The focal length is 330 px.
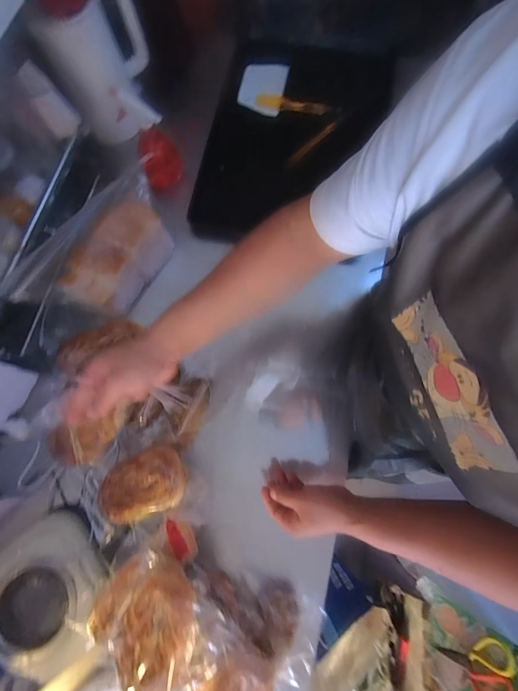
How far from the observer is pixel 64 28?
58.1 cm

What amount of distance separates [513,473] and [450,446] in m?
0.06

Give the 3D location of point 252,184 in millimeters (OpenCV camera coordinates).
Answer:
(-16, -379, 765)

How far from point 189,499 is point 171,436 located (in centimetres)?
10.8

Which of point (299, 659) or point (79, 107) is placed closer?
point (299, 659)

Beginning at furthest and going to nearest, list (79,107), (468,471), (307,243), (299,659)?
(79,107) → (299,659) → (307,243) → (468,471)

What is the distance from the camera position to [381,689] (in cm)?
92.2

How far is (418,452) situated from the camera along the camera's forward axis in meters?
0.45

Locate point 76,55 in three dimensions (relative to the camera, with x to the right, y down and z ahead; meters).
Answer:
(-0.355, -0.565, 0.625)

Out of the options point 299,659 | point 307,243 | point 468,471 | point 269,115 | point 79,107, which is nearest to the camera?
point 468,471

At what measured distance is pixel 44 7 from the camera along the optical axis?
1.764 feet

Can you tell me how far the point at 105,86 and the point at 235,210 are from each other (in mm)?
381

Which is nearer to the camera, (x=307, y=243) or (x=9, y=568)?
(x=307, y=243)

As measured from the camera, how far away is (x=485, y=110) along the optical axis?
0.658 feet

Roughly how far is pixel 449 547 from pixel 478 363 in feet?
0.84

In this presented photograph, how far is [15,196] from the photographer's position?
585mm

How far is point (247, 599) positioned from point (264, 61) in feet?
3.98

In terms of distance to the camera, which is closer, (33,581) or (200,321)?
(200,321)

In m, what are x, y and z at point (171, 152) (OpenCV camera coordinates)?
(-0.196, -0.433, 0.728)

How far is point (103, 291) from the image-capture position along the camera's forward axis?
24.02 inches

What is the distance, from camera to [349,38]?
0.82 meters

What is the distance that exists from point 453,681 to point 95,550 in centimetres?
74.5

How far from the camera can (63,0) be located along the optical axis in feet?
1.81
